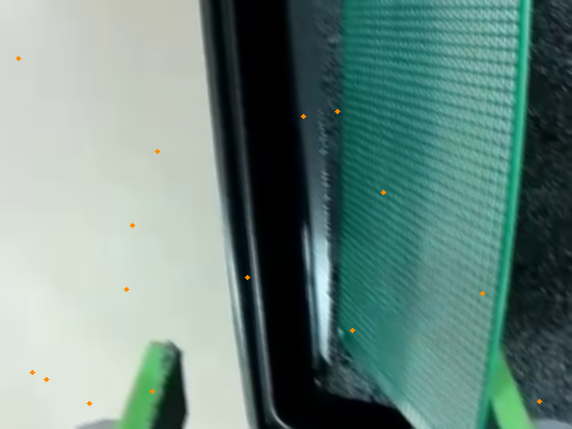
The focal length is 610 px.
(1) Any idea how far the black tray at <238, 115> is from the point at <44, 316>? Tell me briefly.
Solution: Just about 0.185 m.
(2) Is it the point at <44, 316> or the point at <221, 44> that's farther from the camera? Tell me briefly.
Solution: The more distant is the point at <44, 316>.
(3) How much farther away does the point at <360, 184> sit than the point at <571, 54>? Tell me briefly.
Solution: The point at <360, 184> is farther by 0.033 m.
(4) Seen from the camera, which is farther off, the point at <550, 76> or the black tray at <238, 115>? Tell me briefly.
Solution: The black tray at <238, 115> sits farther back.
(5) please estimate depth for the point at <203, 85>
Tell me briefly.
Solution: Estimated at 0.211 m.
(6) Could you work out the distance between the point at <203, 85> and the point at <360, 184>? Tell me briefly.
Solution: About 0.072 m apart.
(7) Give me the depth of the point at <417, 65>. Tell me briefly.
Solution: The depth is 0.138 m.
